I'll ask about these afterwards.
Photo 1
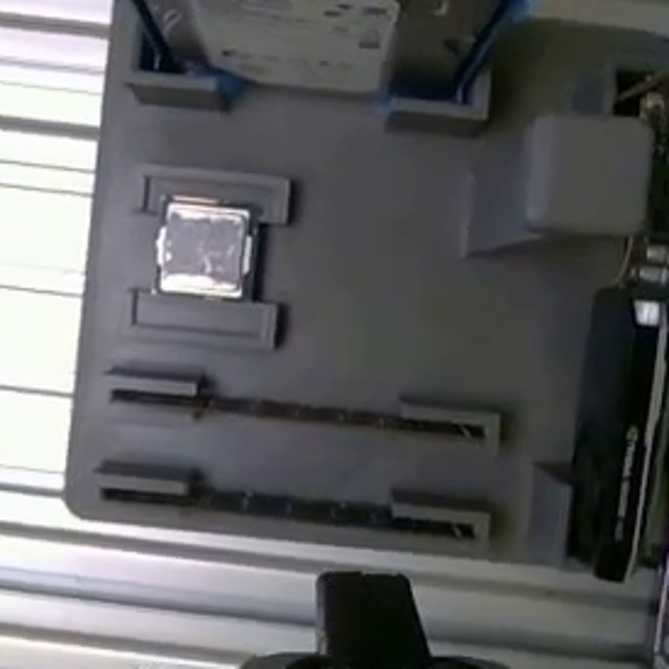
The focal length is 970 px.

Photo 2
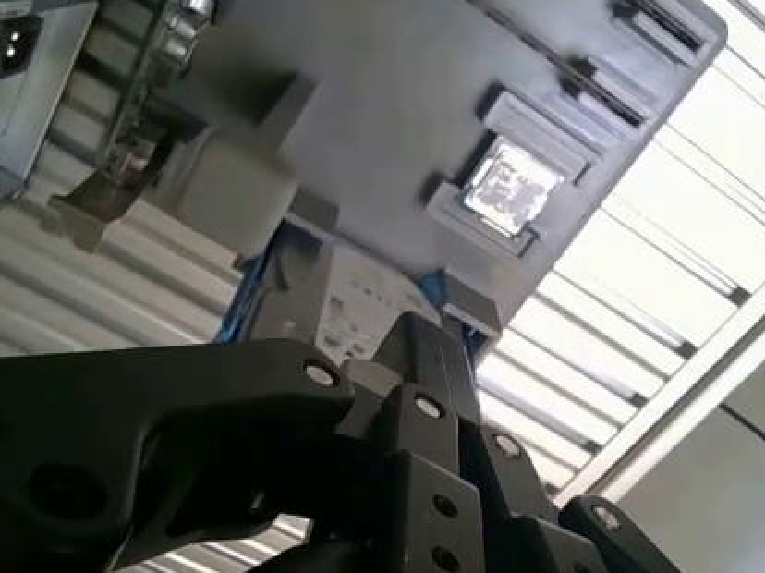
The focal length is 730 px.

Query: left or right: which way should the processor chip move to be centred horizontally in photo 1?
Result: Right.
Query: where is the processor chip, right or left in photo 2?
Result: Right.
